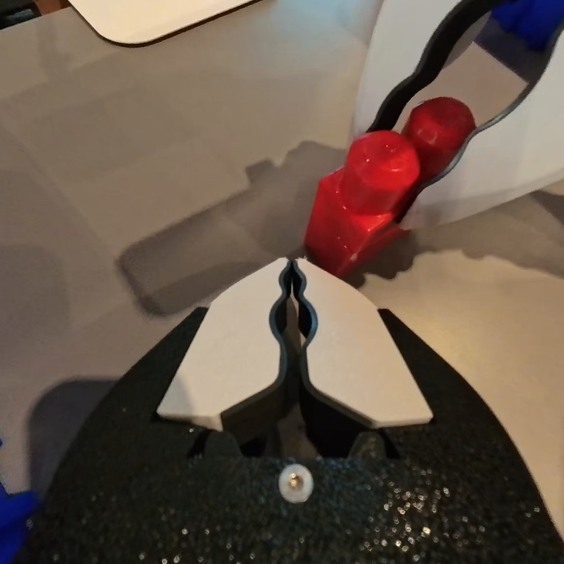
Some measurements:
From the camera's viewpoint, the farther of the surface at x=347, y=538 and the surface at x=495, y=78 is the surface at x=495, y=78.
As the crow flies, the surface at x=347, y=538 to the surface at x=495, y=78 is 32.7 centimetres.
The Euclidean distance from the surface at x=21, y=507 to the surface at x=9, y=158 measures 18.9 centimetres.
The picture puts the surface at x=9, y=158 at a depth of 18.4 centimetres.
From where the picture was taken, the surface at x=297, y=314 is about 15.9 centimetres away.
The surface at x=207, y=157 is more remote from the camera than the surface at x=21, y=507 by 7.5 centimetres.
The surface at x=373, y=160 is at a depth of 10.2 centimetres.
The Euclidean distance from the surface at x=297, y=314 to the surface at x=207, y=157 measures 12.0 centimetres.
